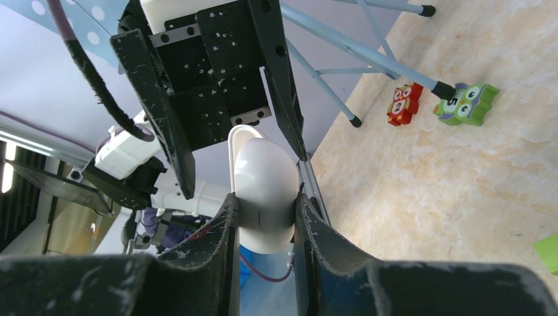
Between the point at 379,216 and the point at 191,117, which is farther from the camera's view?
the point at 379,216

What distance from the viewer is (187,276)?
32 mm

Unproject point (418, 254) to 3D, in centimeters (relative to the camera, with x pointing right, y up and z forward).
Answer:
(17.7, -12.0, 36.0)

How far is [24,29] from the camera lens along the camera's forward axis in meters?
0.650

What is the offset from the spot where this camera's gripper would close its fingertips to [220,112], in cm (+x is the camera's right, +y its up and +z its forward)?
(-4.4, 5.9, 8.4)

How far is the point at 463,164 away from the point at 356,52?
0.210 meters

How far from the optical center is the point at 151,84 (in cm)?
19.4

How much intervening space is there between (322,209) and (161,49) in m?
0.495

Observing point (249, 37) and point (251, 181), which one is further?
point (249, 37)

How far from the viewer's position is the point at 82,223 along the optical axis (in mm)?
4076

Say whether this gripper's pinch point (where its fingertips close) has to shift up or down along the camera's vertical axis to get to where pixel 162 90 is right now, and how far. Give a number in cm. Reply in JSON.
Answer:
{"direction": "up", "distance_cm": 6.9}

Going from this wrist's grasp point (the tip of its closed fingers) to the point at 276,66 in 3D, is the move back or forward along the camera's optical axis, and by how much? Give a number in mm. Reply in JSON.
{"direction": "forward", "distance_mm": 49}

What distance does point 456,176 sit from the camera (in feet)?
1.150

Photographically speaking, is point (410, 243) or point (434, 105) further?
point (434, 105)

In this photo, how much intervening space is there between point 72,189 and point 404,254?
865 millimetres

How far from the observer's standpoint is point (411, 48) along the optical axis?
546 millimetres

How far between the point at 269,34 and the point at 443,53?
0.382 metres

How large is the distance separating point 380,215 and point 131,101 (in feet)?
2.217

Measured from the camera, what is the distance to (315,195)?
2.252 feet

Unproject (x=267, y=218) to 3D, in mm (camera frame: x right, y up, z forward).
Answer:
(-4, -22, 106)

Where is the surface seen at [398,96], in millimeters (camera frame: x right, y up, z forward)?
(209, 111, 496)

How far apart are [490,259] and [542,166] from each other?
10.2cm

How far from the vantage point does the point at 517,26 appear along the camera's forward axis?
0.349 metres

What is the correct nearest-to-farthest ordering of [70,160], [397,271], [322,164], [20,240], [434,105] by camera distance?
[397,271] < [434,105] < [322,164] < [70,160] < [20,240]

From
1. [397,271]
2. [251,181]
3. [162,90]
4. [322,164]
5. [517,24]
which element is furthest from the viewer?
[322,164]

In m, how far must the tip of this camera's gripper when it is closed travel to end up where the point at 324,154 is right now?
0.600

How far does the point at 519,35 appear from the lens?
13.48 inches
